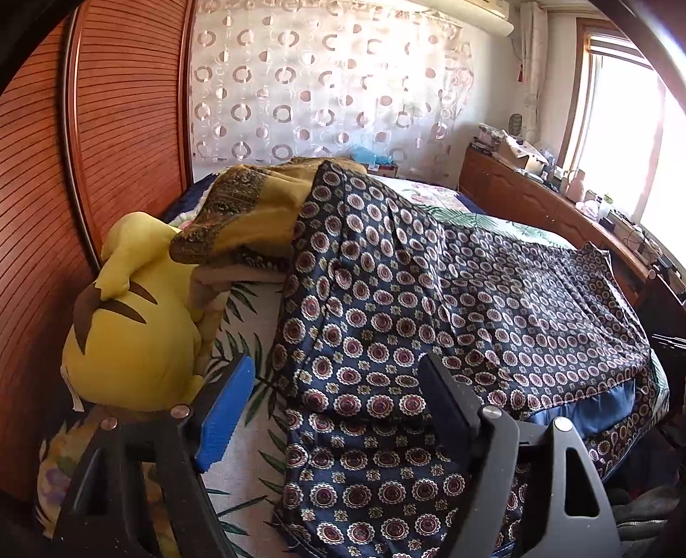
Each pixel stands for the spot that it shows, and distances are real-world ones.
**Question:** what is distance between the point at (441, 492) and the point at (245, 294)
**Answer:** 20.6 cm.

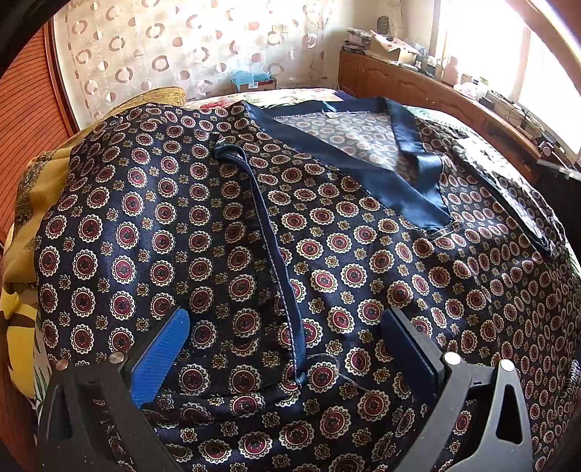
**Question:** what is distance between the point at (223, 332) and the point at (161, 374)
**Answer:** 3.8 cm.

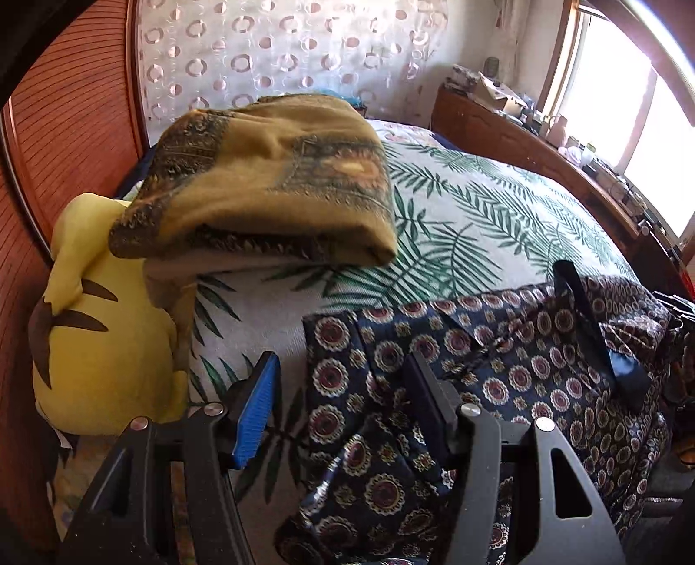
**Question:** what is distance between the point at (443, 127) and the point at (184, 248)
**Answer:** 224.8 cm.

